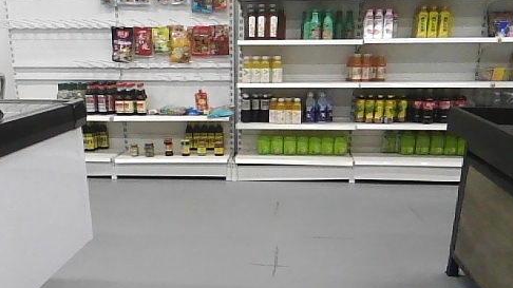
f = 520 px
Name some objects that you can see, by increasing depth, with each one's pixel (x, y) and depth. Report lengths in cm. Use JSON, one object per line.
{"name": "yellow bottle", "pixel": [445, 19], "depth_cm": 363.3}
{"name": "yellow bottle", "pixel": [422, 15], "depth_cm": 364.4}
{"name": "yellow bottle", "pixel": [433, 20], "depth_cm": 364.5}
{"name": "white store shelf", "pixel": [248, 167], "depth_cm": 394.1}
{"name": "green bottle", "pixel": [407, 140], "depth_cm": 397.2}
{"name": "green bottle", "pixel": [422, 147], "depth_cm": 397.5}
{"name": "hanging snack bag", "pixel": [221, 40], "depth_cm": 403.1}
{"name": "hanging snack bag", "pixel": [202, 36], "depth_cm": 403.2}
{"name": "hanging snack bag", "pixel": [181, 41], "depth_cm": 404.5}
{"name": "hanging snack bag", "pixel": [160, 35], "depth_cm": 405.0}
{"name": "hanging snack bag", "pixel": [143, 36], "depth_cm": 406.7}
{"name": "hanging snack bag", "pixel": [122, 38], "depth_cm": 407.0}

